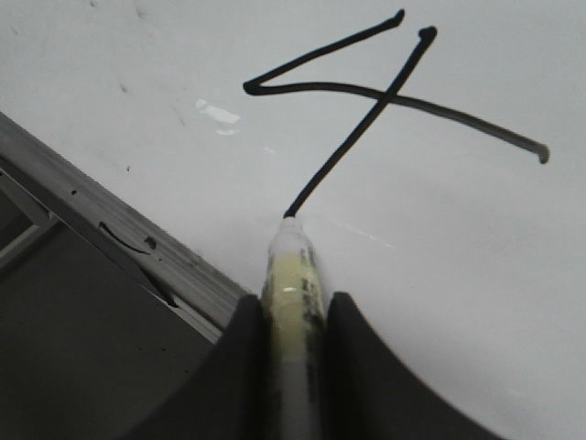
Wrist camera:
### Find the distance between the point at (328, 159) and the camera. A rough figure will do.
17 centimetres

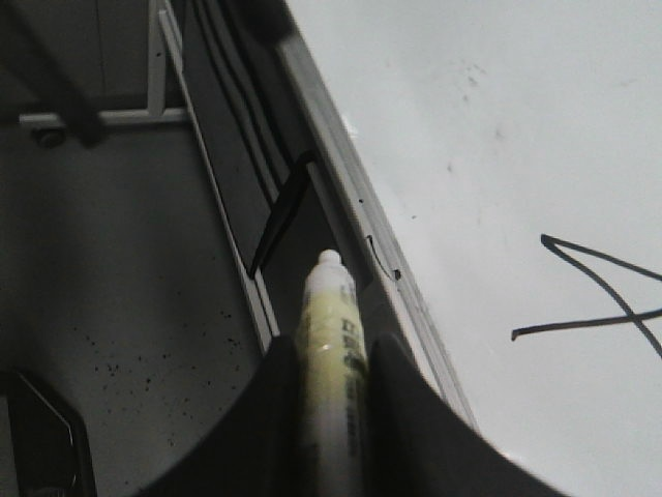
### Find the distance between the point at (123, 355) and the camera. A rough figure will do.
105 centimetres

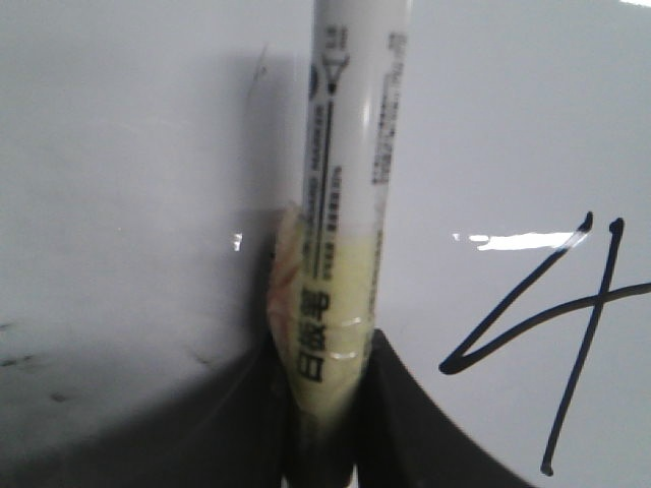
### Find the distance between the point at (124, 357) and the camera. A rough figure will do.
11 centimetres

